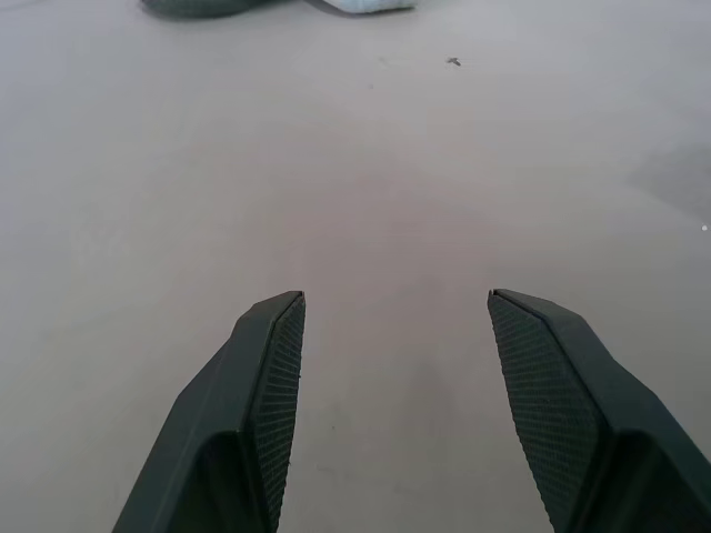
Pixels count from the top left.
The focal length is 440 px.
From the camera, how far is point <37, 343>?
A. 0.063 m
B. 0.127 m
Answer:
B
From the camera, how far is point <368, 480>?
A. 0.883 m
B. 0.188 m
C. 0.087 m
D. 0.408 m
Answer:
C
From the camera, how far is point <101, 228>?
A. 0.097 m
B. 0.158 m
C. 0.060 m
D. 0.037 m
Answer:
B
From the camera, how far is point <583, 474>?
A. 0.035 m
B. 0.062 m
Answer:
B
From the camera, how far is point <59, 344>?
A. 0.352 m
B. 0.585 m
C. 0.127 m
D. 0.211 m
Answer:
C
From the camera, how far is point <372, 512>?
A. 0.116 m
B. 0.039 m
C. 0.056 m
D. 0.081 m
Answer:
D
